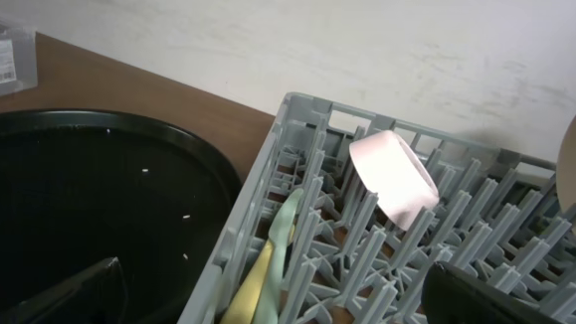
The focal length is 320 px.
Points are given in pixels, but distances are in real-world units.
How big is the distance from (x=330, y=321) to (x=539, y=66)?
0.496 m

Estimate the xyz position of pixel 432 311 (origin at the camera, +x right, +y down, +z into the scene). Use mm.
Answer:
(41, 43, 94)

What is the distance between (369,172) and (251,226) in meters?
0.135

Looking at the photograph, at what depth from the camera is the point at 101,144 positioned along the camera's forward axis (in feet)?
1.368

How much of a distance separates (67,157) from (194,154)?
0.502 feet

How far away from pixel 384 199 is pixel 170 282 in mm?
215

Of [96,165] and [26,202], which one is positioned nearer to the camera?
[26,202]

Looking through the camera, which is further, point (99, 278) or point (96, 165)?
point (96, 165)

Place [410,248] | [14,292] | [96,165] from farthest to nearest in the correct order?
[96,165] > [410,248] > [14,292]

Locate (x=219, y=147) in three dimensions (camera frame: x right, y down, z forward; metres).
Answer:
(-0.105, -0.022, 0.490)

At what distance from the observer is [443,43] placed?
0.516 meters

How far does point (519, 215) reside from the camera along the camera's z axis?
16.53 inches

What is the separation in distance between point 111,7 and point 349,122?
0.559 meters

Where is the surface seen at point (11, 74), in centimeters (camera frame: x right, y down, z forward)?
(-41.0, -13.0, 45.5)

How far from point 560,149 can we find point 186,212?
19.02 inches

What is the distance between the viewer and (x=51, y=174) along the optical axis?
1.137 feet

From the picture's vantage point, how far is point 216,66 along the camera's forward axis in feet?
2.131

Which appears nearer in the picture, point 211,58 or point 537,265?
point 537,265

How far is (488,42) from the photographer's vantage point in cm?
49.8

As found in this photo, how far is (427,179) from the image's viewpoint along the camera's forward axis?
1.215ft

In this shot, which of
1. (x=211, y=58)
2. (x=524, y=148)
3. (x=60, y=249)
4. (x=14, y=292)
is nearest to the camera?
(x=14, y=292)

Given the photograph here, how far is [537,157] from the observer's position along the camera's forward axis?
0.544 metres

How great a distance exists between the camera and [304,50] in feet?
1.913
